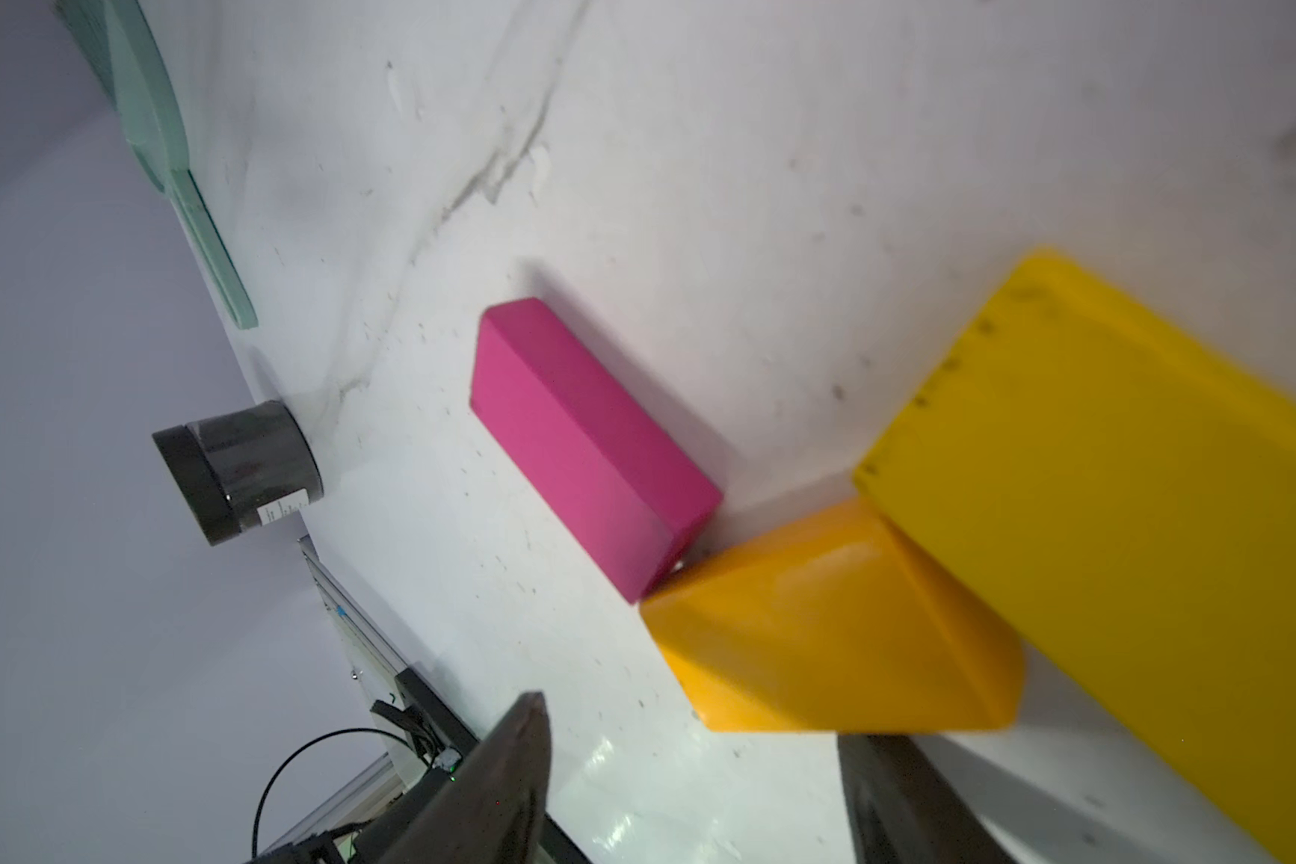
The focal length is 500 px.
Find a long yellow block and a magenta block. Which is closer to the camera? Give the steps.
Long yellow block: at (1147, 550), depth: about 4.8 cm
Magenta block: at (587, 442), depth: about 9.3 cm
Comparison: 4.8 < 9.3
Closer to the camera: long yellow block
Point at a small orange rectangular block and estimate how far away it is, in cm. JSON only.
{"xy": [829, 621], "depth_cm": 7.2}
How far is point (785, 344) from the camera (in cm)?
7.7
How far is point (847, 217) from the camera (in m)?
0.07
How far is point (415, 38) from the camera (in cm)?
11.0
